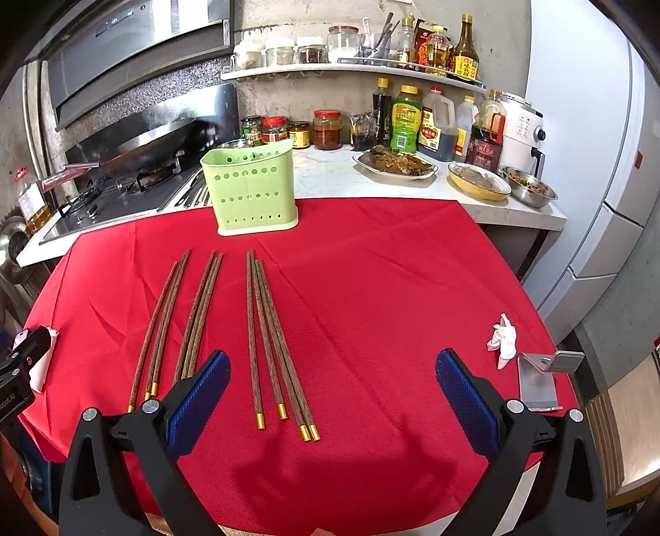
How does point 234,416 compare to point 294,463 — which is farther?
point 234,416

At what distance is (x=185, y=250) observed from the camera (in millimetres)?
378

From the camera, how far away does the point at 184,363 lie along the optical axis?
238mm

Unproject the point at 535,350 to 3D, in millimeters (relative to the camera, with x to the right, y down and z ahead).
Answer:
(269, 92, 248)

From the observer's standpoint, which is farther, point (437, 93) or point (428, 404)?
point (437, 93)

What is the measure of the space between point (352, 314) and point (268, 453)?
0.181 meters

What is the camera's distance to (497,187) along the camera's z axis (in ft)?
1.720

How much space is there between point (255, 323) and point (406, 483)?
23.5 centimetres

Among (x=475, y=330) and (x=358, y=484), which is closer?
(x=358, y=484)

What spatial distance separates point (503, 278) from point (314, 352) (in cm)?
31.3

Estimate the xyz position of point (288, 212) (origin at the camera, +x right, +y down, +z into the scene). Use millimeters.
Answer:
(-71, -111, 399)

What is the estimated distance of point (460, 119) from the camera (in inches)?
25.27

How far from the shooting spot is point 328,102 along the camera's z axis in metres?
0.691

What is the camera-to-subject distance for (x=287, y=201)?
384 mm

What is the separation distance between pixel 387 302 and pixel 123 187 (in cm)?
84.5

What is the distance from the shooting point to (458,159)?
730 millimetres

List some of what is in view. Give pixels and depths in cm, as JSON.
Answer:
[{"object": "counter", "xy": [330, 177], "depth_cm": 58.0}, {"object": "red tablecloth", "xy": [371, 289], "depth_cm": 32.4}, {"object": "wooden chopsticks", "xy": [268, 338], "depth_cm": 26.9}, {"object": "green utensil holder", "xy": [252, 190], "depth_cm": 35.5}]

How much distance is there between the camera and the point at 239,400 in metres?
0.219
